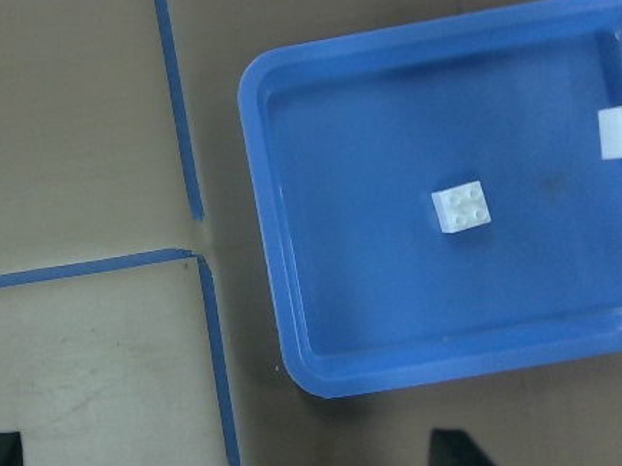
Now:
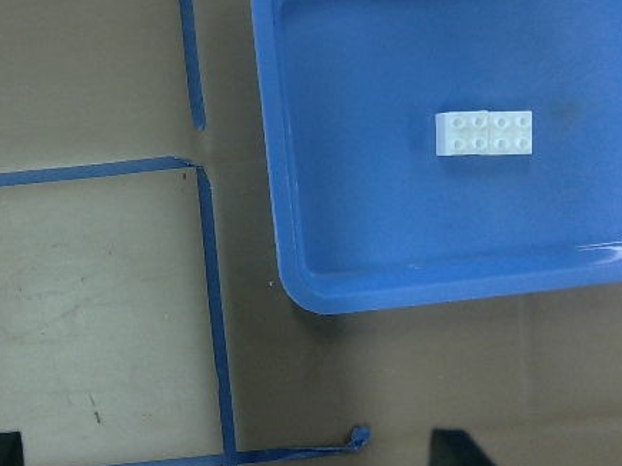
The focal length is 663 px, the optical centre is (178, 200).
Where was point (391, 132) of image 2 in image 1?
[383, 212]
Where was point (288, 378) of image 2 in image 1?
[300, 463]
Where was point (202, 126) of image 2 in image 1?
[200, 217]
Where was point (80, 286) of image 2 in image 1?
[90, 379]
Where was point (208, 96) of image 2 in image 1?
[203, 188]
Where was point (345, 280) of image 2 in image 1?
[350, 361]
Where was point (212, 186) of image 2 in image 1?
[212, 274]
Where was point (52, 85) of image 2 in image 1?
[55, 186]
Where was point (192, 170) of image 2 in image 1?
[193, 260]
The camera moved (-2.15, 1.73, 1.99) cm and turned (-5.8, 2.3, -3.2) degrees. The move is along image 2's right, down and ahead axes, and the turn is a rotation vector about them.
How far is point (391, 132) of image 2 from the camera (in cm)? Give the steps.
In image 1: (383, 212)
Lens distortion: small
With the camera's turn undone = (383, 212) rotated by (5.8, -2.3, 3.2) degrees = (356, 156)
Shift in x = 356 - 391 = -35 px
Pixels from centre = 356 - 178 = 178 px
Depth = (focal length · move right - pixels from centre · move ahead) / shift = (663 · (-2.15) - 178 · 1.99) / (-35) = (-1425.45 - 354.22) / (-35) = -1779.67 / (-35) = 50.8 cm
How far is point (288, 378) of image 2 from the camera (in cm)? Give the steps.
In image 1: (300, 463)
Lens distortion: small
With the camera's turn undone = (300, 463) rotated by (5.8, -2.3, 3.2) degrees = (257, 392)
Shift in x = 257 - 288 = -31 px
Pixels from centre = 257 - 178 = 79 px
Depth = (focal length · move right - pixels from centre · move ahead) / shift = (663 · (-2.15) - 79 · 1.99) / (-31) = (-1425.45 - 157.21) / (-31) = -1582.66 / (-31) = 51.1 cm
